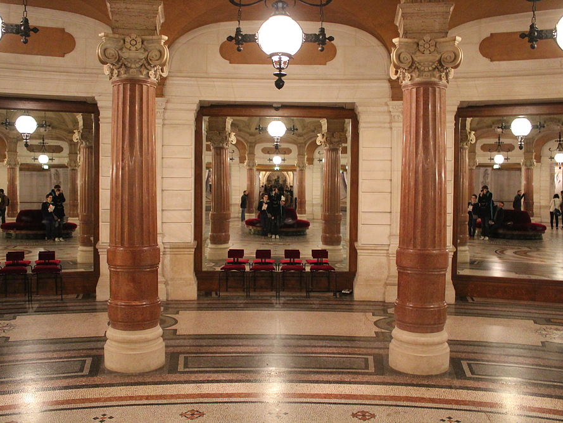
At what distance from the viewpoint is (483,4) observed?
714 centimetres

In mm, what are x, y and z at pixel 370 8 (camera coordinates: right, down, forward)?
(1352, -3071, 7083)

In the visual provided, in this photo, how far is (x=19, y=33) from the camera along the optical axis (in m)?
5.23

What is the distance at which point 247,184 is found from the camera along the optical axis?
2535 cm

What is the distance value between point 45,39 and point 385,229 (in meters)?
6.40

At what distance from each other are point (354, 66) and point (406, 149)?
139 inches

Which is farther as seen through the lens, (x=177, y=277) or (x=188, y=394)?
(x=177, y=277)

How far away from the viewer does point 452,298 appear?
7887 millimetres

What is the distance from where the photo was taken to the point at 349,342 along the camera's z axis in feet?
18.9

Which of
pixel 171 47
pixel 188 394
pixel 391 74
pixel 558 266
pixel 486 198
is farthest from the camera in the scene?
pixel 486 198

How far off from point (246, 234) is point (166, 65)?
39.8 ft

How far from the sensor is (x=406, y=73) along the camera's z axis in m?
4.96

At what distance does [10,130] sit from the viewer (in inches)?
772

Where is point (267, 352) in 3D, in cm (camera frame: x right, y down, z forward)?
(-16, 162, 536)

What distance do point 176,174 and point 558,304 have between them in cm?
681

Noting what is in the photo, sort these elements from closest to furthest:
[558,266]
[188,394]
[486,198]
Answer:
[188,394] < [558,266] < [486,198]

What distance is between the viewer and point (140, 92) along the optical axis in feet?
15.8

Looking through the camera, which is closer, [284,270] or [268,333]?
[268,333]

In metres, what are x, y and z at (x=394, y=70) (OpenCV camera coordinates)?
(1.26, -1.57, 5.21)

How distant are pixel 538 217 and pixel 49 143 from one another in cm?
2385

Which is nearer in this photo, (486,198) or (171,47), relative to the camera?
(171,47)

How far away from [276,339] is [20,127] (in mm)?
7351

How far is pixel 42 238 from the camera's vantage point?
43.7 feet
